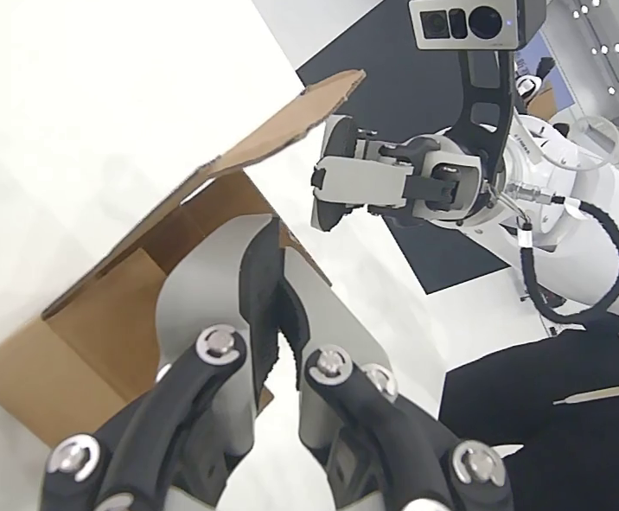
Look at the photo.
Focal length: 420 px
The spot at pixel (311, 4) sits 312.1 cm from the camera.
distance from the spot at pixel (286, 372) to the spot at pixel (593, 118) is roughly 749.1 cm
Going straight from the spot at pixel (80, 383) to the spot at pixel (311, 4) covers 356.2 cm.
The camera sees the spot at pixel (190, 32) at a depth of 39.8 cm.
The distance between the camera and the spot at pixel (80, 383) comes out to 14.5 cm.
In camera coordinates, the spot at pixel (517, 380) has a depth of 80.9 cm.
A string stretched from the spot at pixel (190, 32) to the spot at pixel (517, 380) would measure 80.1 cm.
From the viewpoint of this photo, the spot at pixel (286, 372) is 31.4 cm away.
